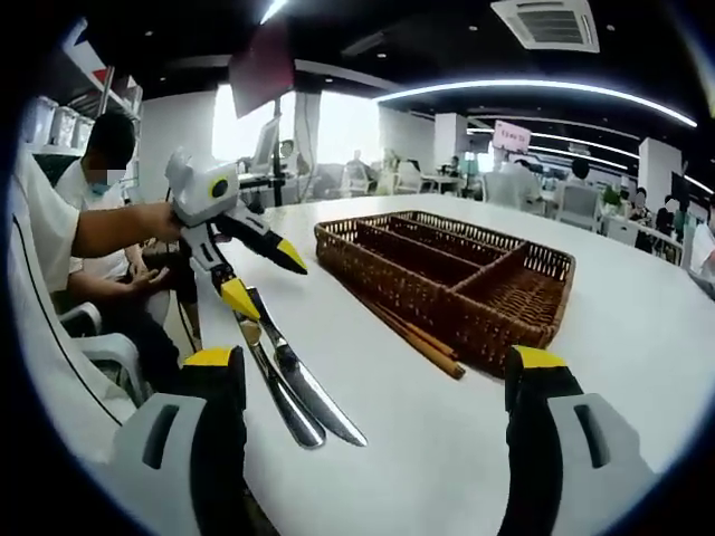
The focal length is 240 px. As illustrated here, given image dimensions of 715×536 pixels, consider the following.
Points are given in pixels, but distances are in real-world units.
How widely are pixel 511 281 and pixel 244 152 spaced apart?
14.411 feet

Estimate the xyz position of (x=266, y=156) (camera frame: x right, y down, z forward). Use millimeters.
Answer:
(-423, -368, 839)

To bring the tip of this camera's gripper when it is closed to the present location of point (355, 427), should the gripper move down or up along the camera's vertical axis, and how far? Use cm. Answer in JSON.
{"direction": "down", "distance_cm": 5.8}

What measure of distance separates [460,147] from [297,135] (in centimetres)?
391.8

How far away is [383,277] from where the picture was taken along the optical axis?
0.815ft

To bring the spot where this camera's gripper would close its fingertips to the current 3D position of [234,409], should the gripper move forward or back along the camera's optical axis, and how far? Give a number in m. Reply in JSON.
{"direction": "back", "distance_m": 0.070}

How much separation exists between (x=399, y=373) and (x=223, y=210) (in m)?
0.255

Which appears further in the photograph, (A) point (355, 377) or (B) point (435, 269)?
(B) point (435, 269)

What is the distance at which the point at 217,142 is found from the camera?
319.3cm

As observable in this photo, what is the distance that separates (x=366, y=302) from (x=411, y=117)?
6230 millimetres

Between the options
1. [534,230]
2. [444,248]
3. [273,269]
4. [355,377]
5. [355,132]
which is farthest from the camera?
[355,132]

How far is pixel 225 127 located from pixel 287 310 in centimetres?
444.4

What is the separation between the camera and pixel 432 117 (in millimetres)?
5637

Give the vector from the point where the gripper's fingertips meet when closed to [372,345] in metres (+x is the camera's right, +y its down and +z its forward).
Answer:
(-0.010, 0.030, 0.067)

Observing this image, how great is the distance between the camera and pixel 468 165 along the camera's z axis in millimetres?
3563

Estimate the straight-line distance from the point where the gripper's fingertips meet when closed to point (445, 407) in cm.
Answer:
6.8

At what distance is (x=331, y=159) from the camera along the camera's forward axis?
4.554 metres

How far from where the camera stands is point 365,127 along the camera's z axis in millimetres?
4823

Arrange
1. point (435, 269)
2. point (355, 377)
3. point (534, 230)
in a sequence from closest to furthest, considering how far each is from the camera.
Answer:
1. point (355, 377)
2. point (435, 269)
3. point (534, 230)

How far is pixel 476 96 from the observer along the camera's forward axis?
392.6cm

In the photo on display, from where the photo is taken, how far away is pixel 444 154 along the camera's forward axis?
5538mm

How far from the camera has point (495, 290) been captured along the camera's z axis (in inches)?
10.61

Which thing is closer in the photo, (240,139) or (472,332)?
(472,332)

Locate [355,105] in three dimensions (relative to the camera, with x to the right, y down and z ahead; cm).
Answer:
(-33.8, -314.2, 453.7)

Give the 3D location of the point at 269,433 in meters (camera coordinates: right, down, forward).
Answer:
(-0.064, 0.117, 0.103)

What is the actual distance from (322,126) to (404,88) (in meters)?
1.883

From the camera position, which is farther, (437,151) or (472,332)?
(437,151)
